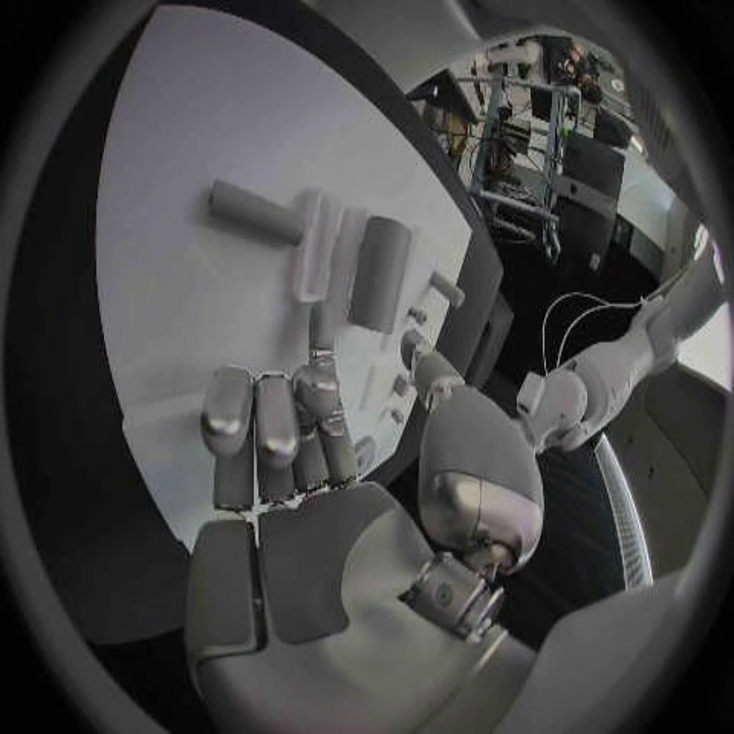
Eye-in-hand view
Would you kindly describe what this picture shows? A fisheye view shows a robotic hand reaching over a pale table with several small objects on it, with a robot arm and cluttered lab equipment in the background.
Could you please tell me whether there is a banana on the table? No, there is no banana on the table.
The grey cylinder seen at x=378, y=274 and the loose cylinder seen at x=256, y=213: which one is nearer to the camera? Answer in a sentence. That's the loose cylinder.
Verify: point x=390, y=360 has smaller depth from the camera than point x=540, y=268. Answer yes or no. yes
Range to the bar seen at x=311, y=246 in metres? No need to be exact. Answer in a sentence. It's 0.11 m away.
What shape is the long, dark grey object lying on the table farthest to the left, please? A long cylinder
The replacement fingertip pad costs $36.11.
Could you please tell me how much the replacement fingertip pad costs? The replacement fingertip pad costs $36.11.
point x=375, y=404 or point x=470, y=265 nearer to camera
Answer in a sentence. Point x=375, y=404 is closest.
